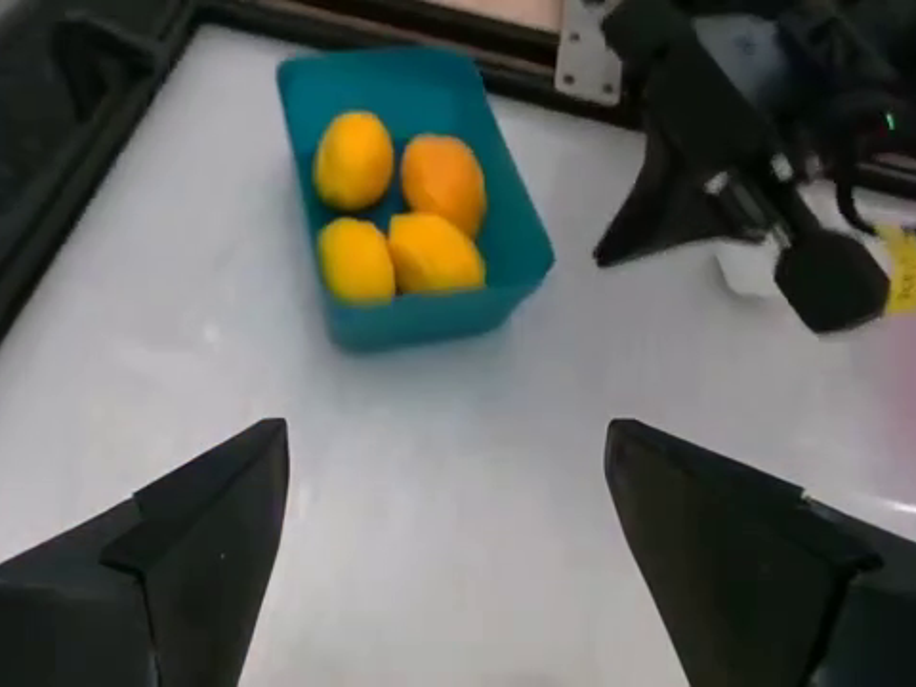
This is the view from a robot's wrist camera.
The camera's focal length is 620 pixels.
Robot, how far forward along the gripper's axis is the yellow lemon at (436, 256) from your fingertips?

~21.7cm

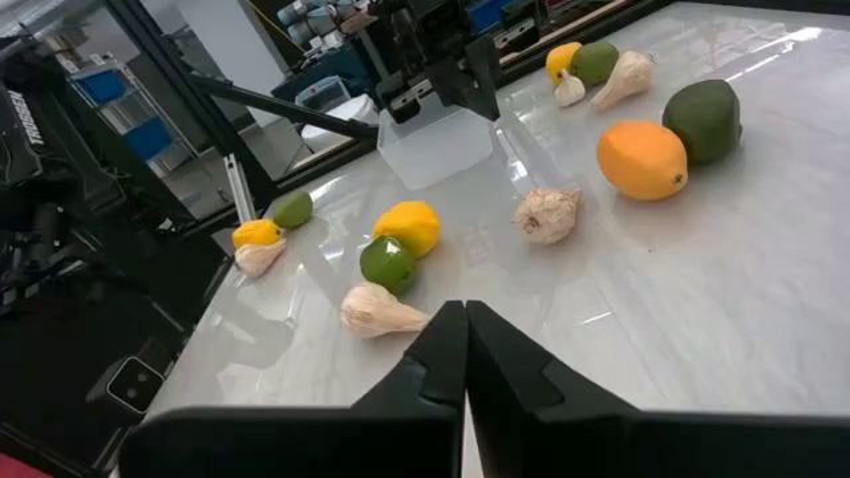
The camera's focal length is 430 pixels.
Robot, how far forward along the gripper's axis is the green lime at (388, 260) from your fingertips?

~22.2cm

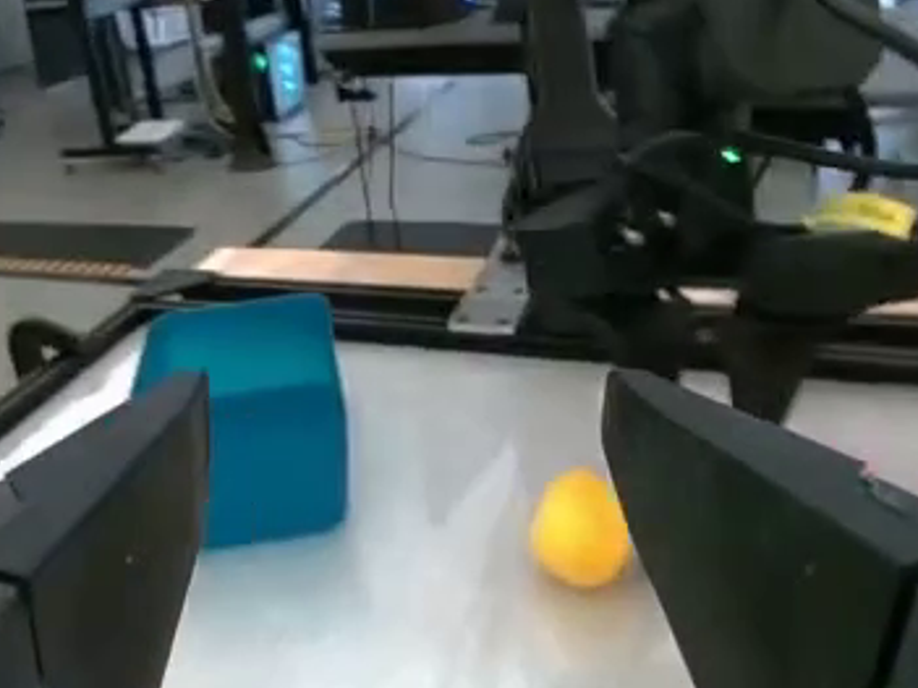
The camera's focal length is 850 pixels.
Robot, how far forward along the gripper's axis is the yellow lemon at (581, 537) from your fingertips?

~23.1cm

